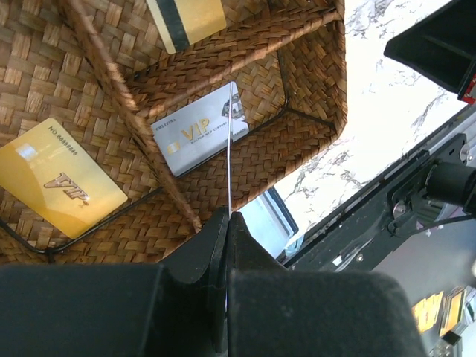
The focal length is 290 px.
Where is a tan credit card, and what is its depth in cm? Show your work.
Location: (48, 171)
Edge pixels: (15, 139), (94, 224)
Size in the image = √((94 - 15)² + (224 - 139)²) = 116 px
Actual size ≈ 8.4 cm
Distance from the camera = focal length · actual size / size in the image = 290 · 8.4 / 116 = 21.0 cm
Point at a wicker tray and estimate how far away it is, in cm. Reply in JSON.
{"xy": [47, 77], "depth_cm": 18.1}
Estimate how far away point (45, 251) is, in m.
0.23
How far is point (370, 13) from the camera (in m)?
0.33
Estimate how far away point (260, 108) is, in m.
0.28
